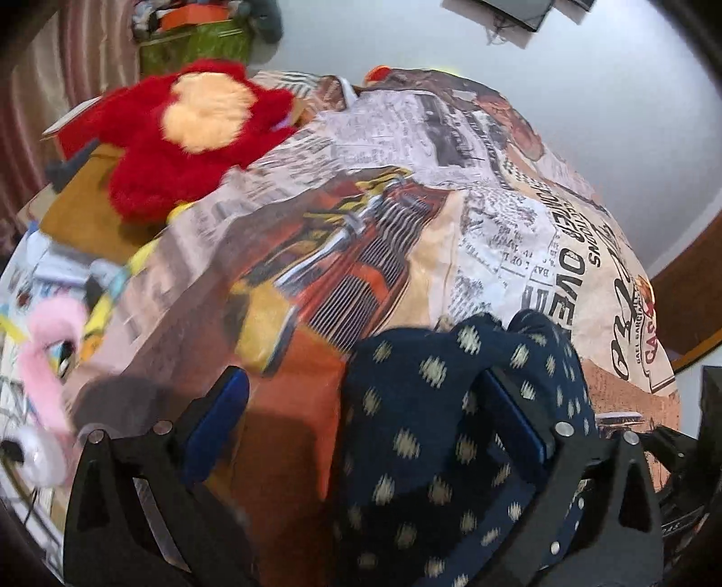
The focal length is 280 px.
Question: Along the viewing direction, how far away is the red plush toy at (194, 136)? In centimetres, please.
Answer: 22.8

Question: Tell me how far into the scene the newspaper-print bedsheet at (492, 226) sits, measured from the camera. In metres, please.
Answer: 0.277

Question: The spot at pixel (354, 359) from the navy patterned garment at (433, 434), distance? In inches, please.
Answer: 2.4

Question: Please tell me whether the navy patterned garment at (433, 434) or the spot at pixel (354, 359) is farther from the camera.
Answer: spot at pixel (354, 359)

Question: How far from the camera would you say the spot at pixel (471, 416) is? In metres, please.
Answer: 0.097

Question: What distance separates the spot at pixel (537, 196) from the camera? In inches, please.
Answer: 14.3

